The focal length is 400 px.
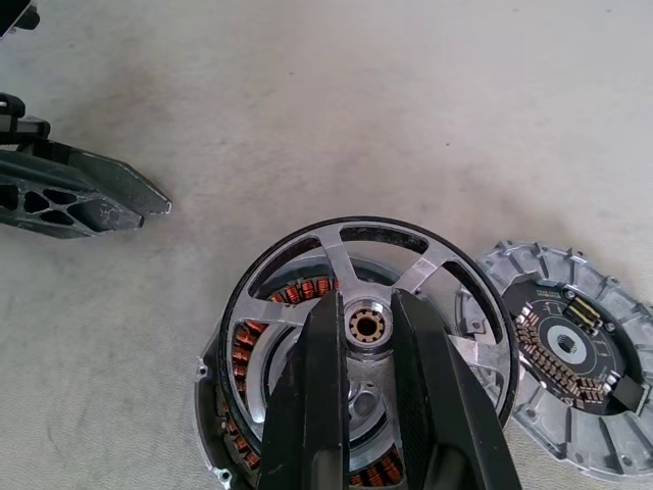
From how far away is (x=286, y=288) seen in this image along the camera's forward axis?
0.109 meters

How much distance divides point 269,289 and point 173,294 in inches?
3.55

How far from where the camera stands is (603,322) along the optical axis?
168 millimetres

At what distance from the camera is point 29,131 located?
18.6cm

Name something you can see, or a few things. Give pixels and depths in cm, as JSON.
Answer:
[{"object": "lid", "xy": [565, 372], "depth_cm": 15.2}, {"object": "spoked rotor", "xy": [352, 306], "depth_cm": 9.6}]

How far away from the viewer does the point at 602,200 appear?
205 mm

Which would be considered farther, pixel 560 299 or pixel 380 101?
pixel 380 101

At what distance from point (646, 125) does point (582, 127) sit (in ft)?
0.123

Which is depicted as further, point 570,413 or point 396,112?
point 396,112

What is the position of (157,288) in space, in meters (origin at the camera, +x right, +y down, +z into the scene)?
(-0.075, 0.021, 0.184)

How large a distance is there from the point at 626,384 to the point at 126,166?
23.1cm

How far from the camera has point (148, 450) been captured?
0.498 ft

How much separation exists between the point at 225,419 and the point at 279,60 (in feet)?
0.745

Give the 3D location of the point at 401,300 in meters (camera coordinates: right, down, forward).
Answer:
(0.018, 0.013, 0.088)

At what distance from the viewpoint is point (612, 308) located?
0.553 feet

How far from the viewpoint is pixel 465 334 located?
0.127 metres

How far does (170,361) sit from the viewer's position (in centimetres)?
16.9

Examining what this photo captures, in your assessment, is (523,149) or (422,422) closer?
(422,422)
